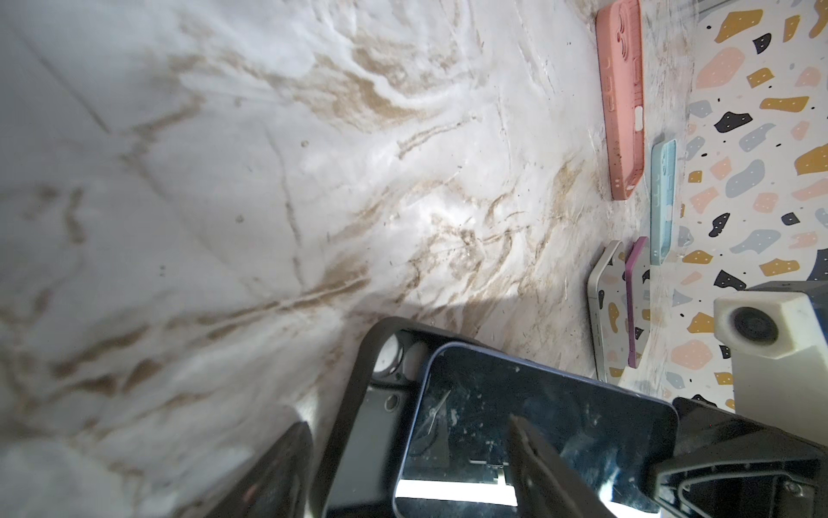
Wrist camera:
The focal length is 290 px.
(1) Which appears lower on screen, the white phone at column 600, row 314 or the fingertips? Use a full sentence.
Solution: The fingertips are lower in the image.
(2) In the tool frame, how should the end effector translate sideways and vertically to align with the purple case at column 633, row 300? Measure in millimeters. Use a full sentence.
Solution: The sideways and vertical offset from the gripper's axis to the purple case at column 633, row 300 is 246 mm to the right and 78 mm down.
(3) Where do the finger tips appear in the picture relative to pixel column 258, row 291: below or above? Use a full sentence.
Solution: The finger tips appear below pixel column 258, row 291 in the picture.
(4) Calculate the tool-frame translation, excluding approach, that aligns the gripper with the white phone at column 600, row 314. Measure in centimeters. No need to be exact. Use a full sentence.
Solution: The sideways and vertical offset from the gripper's axis to the white phone at column 600, row 314 is 17 cm to the right and 5 cm down.
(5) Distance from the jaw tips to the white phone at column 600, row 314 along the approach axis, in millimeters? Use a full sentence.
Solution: For the fingertips to be even with the white phone at column 600, row 314, the arm must advance 144 mm.
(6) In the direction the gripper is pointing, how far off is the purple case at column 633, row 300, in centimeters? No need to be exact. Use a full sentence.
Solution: The forward offset of the purple case at column 633, row 300 from the gripper's fingertips along the gripper's pointing direction is 20 cm.
